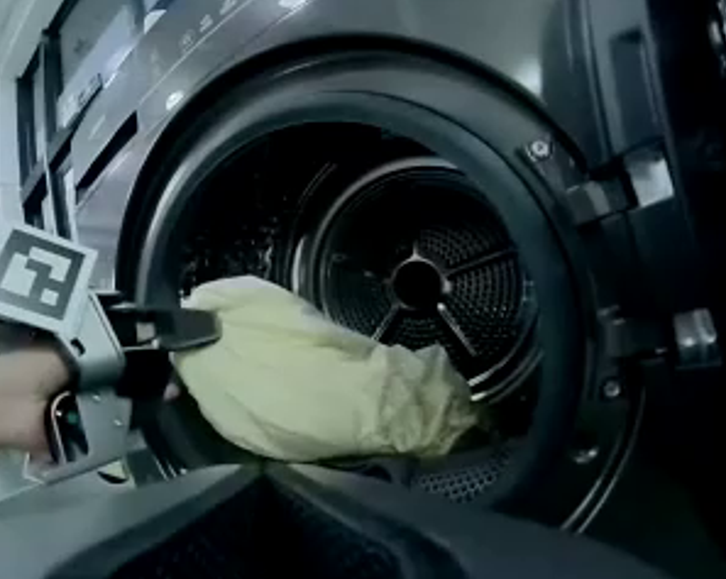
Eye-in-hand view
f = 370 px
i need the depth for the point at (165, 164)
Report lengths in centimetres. 31.7 centimetres
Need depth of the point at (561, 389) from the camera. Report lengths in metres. 0.217 metres
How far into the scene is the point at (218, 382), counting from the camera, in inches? 10.8 inches
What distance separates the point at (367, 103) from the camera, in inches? 9.6 inches
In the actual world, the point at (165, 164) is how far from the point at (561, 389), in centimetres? 37.6 centimetres
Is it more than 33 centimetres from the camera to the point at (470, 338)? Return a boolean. True
